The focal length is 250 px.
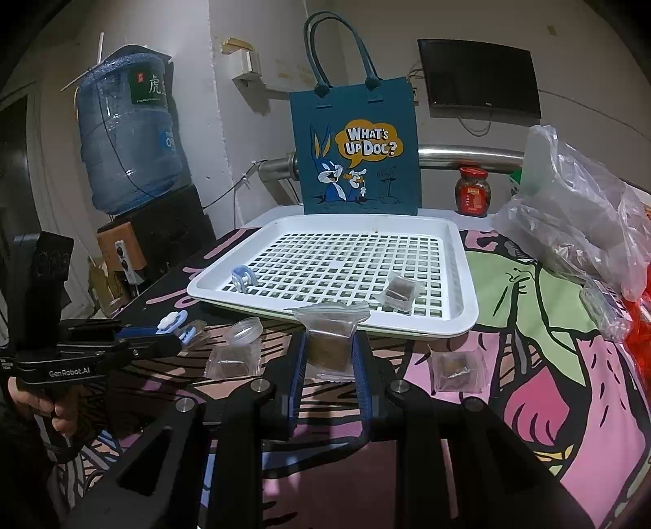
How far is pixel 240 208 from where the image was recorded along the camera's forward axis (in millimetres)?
608

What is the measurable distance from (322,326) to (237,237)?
1.446ft

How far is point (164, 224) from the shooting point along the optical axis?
47.7 cm

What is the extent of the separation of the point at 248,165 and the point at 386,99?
0.396 m

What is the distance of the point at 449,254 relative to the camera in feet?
0.973

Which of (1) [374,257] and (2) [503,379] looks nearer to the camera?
(2) [503,379]

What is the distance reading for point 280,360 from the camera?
93 millimetres

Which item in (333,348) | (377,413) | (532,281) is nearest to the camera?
(377,413)

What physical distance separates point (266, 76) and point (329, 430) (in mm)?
877

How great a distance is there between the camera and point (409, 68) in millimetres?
1112

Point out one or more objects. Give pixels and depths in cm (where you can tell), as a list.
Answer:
- brown block [330,332]: 12.1 cm
- water bottle [126,147]
- clear plastic bag [578,216]
- small clear jar [245,328]
- blue felt tote [354,155]: 48.1 cm
- red-lidded jar [473,191]: 44.0 cm

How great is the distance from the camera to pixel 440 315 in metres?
0.217

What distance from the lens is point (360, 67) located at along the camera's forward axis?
1213 mm

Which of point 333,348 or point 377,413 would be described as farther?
point 333,348

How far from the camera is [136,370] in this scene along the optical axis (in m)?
0.202

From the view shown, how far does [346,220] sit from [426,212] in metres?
0.219

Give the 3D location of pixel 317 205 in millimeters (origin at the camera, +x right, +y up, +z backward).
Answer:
(-24, 153, -557)

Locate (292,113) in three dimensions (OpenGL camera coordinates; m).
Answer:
(-0.075, 0.342, -0.456)
